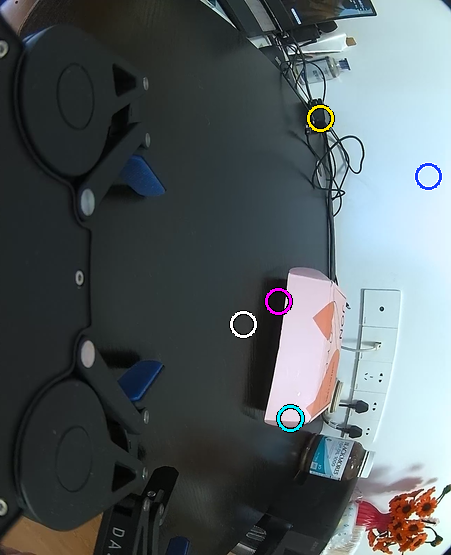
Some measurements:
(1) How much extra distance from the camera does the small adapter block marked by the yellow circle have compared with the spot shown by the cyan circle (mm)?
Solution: approximately 157 mm
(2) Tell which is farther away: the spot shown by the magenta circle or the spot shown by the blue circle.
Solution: the spot shown by the blue circle
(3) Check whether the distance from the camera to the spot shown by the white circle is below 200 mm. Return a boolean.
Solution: false
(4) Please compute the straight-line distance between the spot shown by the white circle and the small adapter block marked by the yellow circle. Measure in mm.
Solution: approximately 434 mm
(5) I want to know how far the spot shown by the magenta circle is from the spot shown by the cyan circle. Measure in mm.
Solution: approximately 143 mm
